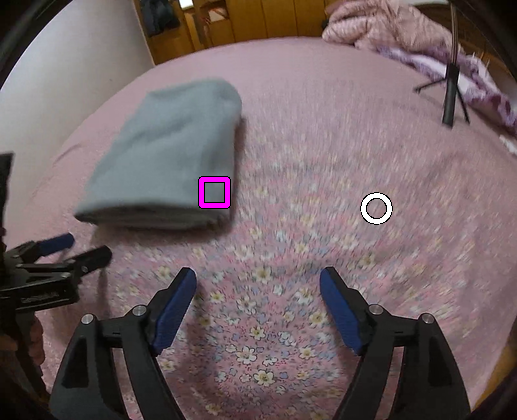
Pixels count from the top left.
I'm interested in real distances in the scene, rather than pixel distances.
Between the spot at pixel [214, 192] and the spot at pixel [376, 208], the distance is 4.9in.
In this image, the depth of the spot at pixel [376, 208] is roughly 5.3in.
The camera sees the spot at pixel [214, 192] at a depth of 5.3in.
